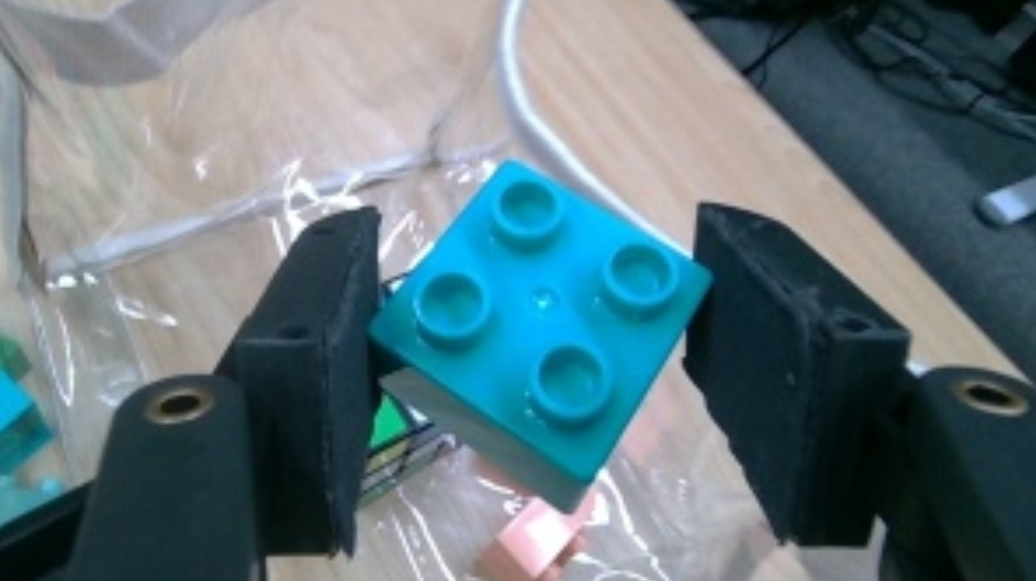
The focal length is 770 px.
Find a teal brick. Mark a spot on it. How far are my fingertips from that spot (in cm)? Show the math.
Where the fingertips would meet: at (535, 255), depth: about 11.2 cm
Teal brick: at (540, 316), depth: about 8.8 cm
Forward = object depth - fingertip depth = 8.8 - 11.2 = -2.4 cm
Right of the fingertips: about -0.1 cm
Down from the fingertips: about 0.6 cm
Distance = sqrt(forward^2 + right^2 + down^2) = sqrt((-2.4)^2 + (-0.1)^2 + 0.6^2) = 2.5 cm
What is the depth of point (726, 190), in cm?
43.7
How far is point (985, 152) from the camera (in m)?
1.62
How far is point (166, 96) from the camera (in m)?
0.39
